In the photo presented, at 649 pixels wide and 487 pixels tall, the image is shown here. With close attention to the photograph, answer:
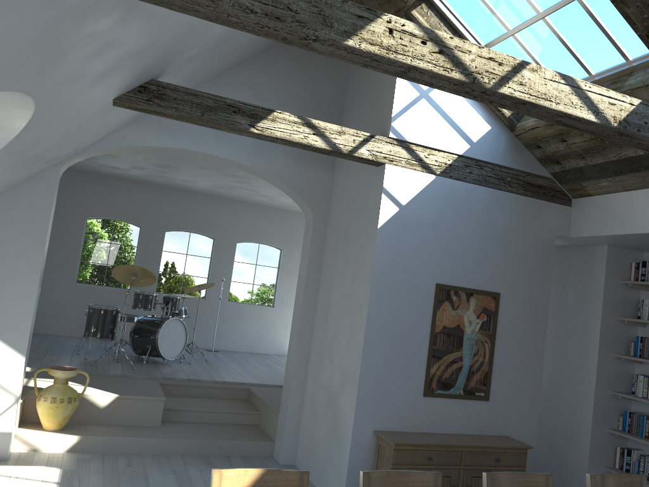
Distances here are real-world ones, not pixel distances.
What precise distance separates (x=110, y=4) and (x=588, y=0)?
351 centimetres

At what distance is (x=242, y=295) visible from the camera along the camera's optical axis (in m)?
11.2

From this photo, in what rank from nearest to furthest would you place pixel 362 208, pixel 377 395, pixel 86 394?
pixel 377 395, pixel 362 208, pixel 86 394

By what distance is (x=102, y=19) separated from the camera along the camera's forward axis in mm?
2775

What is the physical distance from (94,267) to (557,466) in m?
8.12

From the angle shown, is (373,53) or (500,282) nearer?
(373,53)

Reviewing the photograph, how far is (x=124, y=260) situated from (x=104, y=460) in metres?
5.59

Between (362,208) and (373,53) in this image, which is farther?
(362,208)

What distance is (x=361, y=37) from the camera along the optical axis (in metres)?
2.86

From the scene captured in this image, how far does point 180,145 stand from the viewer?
5.69 m

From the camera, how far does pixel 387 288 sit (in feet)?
16.6

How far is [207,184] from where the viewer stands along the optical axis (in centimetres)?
971

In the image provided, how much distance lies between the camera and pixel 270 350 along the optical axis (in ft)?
37.0

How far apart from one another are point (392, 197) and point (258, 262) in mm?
6576

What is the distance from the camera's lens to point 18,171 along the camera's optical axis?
4659 millimetres

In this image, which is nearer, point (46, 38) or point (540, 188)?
point (46, 38)

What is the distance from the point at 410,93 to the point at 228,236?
6524mm

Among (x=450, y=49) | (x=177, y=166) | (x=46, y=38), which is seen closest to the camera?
(x=46, y=38)

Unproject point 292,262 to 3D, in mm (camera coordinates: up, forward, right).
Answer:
(-382, 11498, -655)

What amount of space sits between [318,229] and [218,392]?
9.01 feet

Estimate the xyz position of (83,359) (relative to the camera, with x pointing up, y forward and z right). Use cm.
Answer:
(-160, 774, -331)

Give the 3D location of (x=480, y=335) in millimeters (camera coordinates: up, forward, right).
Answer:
(-888, 5411, 1498)

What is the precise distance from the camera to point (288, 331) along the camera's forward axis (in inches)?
449
